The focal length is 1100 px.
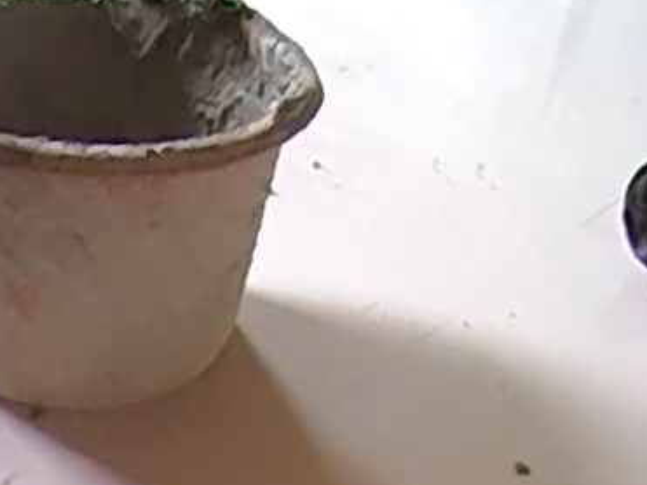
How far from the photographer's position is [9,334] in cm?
60.8

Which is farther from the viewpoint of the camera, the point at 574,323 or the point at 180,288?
the point at 574,323

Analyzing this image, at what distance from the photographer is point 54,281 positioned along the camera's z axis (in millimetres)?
585

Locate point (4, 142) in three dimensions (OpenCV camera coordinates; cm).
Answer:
(-15.4, -4.9, 52.8)

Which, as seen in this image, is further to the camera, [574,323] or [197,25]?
[574,323]

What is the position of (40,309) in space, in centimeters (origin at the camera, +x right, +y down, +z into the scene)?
(-15.4, 3.7, 59.4)

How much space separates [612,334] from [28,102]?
494mm

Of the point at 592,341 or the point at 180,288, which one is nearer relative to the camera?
the point at 180,288

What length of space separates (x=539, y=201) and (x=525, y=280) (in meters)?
0.076

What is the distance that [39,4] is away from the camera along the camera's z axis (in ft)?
2.531

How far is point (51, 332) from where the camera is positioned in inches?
23.64

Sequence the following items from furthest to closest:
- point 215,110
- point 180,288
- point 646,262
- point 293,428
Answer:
point 646,262, point 215,110, point 293,428, point 180,288

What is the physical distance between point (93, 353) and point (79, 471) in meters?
0.068

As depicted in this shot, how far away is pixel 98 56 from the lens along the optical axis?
0.774 meters

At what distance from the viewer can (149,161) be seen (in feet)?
1.747

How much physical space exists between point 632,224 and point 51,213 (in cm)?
46.8

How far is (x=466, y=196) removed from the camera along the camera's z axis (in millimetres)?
1043

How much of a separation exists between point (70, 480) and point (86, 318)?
0.300 ft

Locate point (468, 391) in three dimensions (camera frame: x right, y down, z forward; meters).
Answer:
(0.091, 0.094, 0.704)

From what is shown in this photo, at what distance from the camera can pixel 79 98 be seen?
78.2 cm

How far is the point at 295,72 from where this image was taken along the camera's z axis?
0.646 meters

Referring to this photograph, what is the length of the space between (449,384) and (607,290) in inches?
9.51

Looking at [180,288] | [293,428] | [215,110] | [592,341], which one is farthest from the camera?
[592,341]
